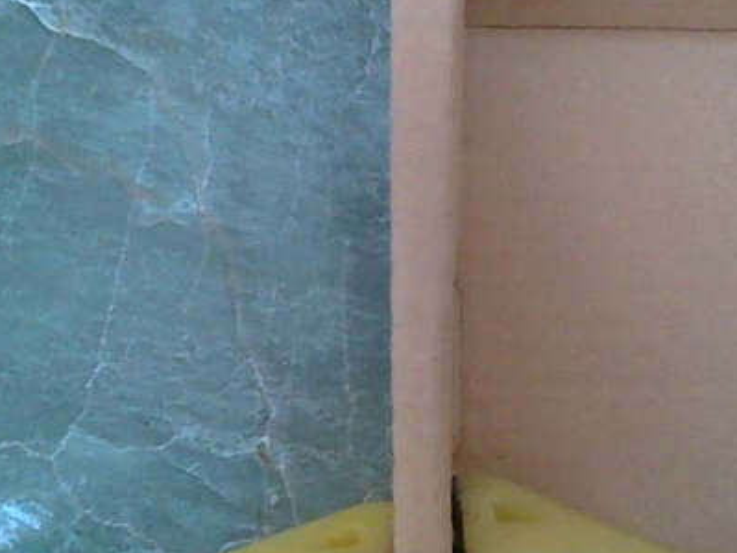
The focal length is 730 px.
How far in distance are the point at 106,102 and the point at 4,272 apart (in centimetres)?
2.9

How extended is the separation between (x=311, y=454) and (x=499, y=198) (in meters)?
0.046

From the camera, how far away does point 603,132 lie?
99mm

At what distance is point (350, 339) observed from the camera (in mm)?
107

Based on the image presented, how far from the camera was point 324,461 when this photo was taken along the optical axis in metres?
0.109

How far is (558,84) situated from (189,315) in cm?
6.3

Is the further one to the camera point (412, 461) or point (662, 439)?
point (662, 439)

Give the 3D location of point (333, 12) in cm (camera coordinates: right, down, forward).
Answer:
(-0.5, -3.8, 10.4)

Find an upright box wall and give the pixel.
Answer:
(427,172)

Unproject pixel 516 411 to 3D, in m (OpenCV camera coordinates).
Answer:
(0.021, 0.019, 0.103)

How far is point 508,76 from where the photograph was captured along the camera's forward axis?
10.0 centimetres

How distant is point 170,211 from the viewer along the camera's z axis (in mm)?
108

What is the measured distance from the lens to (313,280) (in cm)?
10.7

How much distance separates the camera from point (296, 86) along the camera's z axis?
0.105 metres

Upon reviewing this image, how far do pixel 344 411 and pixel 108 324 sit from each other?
3.7 cm

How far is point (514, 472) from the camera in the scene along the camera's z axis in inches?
4.08

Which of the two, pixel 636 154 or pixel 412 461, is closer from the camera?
pixel 412 461
